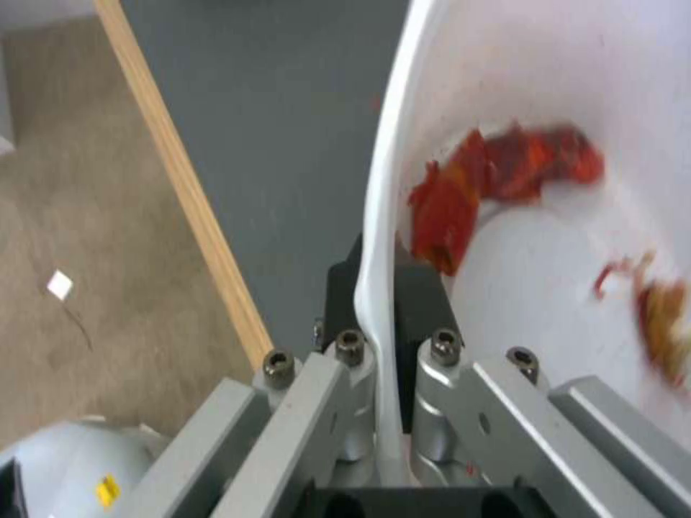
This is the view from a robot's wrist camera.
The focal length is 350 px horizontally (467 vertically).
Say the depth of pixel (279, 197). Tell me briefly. 237mm from the camera.
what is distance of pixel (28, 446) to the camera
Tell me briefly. That's 669mm.
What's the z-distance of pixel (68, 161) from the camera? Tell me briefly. About 1113mm.
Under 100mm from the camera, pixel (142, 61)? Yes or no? no
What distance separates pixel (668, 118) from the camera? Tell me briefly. Pixel (668, 118) sits about 177mm away.
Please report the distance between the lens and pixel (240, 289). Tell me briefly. The camera is 222mm from pixel (240, 289).
